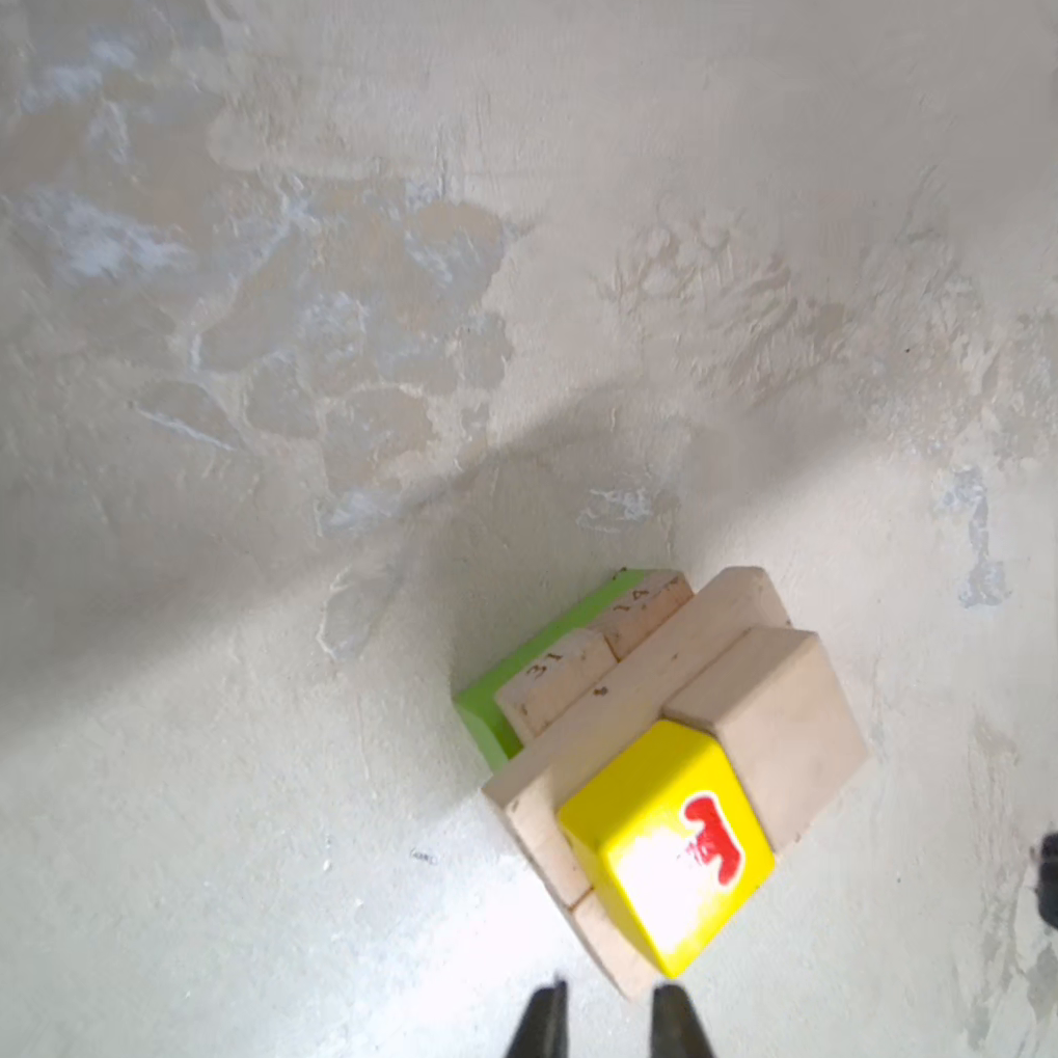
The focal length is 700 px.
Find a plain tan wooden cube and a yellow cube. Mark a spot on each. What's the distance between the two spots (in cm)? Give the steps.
Plain tan wooden cube: at (766, 699), depth ≈ 13.6 cm
Yellow cube: at (662, 829), depth ≈ 12.5 cm
Gap in the image plane ≈ 2.9 cm
Depth gap = 13.6 - 12.5 = 1.1 cm
Total distance = sqrt(gap in the image plane^2 + depth gap^2) = sqrt(2.9^2 + 1.1^2) = 3.1 cm
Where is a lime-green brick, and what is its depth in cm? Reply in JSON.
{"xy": [482, 725], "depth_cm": 16.6}
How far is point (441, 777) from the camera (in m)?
0.181
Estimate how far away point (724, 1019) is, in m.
0.224
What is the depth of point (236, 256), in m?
0.160
